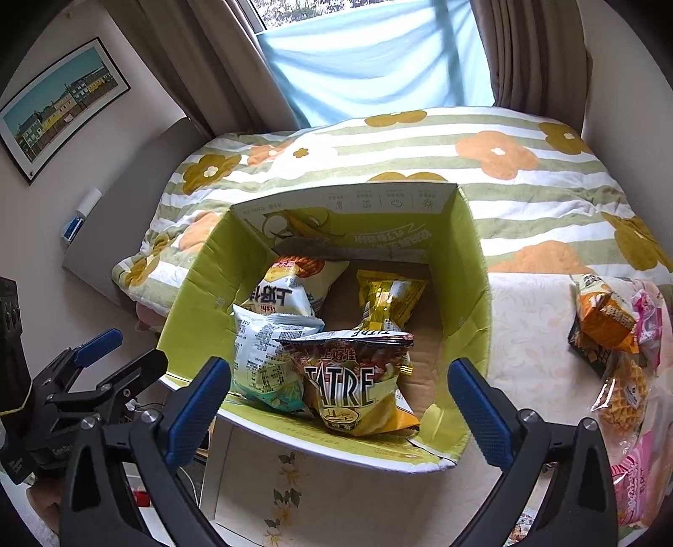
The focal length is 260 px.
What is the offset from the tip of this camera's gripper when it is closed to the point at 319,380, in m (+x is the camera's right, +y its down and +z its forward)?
(-0.015, 0.039, 0.069)

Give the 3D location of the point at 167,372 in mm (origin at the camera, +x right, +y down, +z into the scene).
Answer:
(-196, 100, 241)

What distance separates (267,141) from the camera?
1.14 meters

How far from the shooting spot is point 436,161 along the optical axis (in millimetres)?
692

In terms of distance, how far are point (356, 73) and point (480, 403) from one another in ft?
4.73

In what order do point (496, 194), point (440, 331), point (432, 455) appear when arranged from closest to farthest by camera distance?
point (432, 455), point (440, 331), point (496, 194)

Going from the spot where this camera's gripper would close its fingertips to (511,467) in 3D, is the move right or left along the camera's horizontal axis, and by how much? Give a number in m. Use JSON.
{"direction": "right", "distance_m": 0.046}

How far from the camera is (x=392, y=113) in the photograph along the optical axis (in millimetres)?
905

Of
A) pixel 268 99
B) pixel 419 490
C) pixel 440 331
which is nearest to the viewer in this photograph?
pixel 419 490

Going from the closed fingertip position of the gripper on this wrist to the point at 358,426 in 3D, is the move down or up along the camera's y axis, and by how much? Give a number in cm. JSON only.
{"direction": "down", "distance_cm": 8.1}

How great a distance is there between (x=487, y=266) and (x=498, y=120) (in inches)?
28.78

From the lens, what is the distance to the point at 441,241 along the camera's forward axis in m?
0.27

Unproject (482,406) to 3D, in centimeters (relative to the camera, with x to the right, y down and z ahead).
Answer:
(5.3, 4.3, 7.5)

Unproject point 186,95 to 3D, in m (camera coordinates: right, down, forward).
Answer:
(-0.821, -1.044, 0.938)

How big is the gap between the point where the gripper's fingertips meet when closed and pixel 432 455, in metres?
0.10

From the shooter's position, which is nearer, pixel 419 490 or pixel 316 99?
pixel 419 490

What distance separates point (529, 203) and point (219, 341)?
2.500ft

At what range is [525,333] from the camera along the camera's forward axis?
23.6 centimetres

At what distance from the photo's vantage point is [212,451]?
251 millimetres

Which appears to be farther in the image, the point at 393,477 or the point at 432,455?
the point at 393,477

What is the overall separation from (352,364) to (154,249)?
969mm

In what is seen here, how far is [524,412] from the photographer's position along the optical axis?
6.2 centimetres

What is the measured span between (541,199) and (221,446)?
2.871 ft

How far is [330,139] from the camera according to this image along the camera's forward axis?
926 millimetres

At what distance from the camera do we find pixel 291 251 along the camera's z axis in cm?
38.4

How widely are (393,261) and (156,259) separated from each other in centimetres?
80.4

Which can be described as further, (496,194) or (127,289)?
(127,289)
